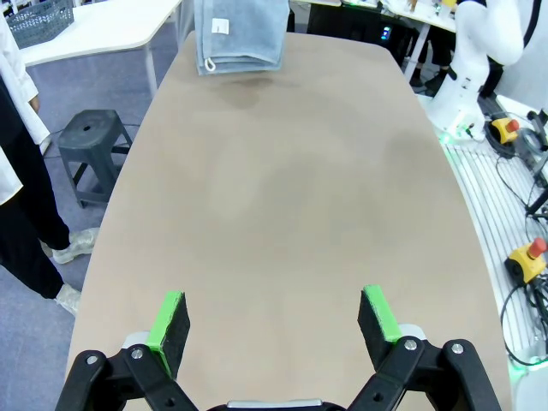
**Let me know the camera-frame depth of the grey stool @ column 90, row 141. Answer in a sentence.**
Along the camera's viewing axis, the grey stool @ column 90, row 141 is 113.9cm out.

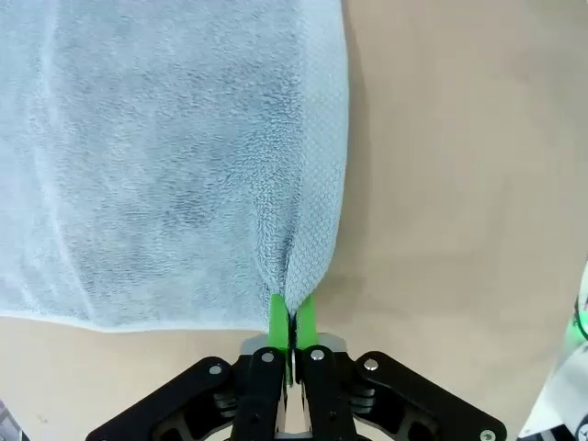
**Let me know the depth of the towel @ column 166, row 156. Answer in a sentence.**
Along the camera's viewing axis, the towel @ column 166, row 156 is 15.2cm out.

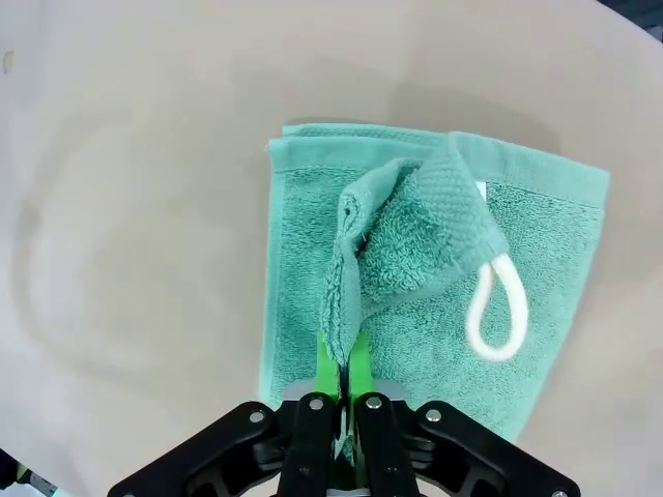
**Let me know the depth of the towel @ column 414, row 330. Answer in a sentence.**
Along the camera's viewing axis, the towel @ column 414, row 330 is 17.3cm out.

